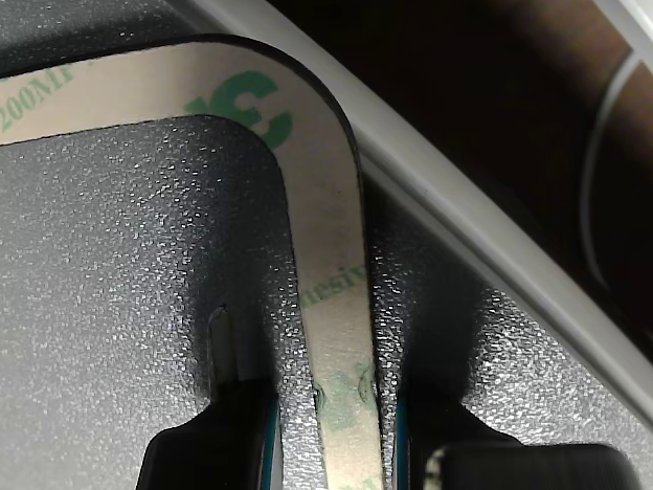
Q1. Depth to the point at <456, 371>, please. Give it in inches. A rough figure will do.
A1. 5 inches

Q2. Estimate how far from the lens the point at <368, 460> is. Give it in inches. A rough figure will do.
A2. 5 inches

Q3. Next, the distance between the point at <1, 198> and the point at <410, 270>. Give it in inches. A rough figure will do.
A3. 3 inches

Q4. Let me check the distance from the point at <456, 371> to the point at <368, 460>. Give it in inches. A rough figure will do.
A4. 1 inch

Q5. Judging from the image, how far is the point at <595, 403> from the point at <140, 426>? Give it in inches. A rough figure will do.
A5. 3 inches

